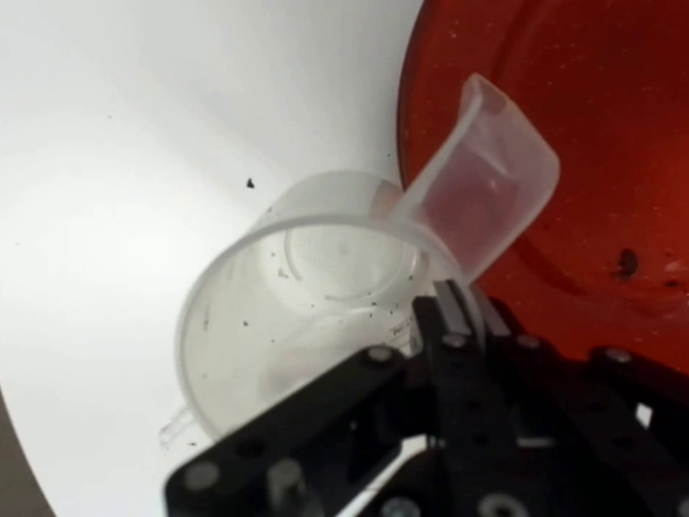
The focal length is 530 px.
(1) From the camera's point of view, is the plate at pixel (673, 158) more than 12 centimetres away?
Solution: Yes
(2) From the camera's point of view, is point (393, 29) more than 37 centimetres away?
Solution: No
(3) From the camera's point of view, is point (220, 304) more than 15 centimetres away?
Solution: Yes
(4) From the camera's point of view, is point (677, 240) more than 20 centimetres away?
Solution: Yes
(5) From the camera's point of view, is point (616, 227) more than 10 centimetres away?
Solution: Yes
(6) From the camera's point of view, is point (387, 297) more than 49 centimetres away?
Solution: No
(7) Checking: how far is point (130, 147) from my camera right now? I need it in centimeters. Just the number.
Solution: 28.0
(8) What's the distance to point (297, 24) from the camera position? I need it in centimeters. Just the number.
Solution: 25.0
